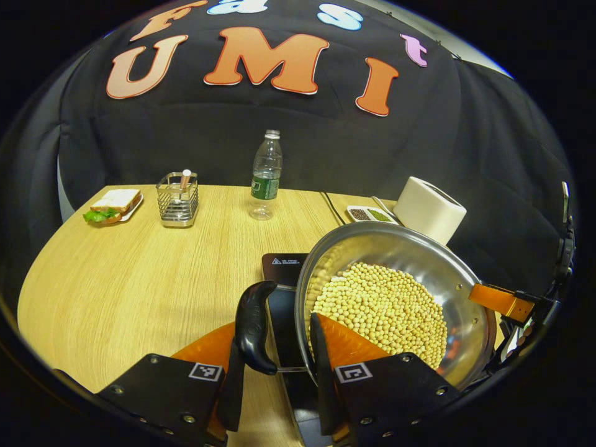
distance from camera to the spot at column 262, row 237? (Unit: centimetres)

41.1 centimetres

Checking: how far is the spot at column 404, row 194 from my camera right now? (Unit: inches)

23.9 inches

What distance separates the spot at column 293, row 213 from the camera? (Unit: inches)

21.0 inches

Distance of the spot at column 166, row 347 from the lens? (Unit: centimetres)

15.8 centimetres

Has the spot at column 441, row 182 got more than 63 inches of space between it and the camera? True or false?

False

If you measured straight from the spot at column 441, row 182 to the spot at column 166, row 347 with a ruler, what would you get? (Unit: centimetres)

133.4 centimetres

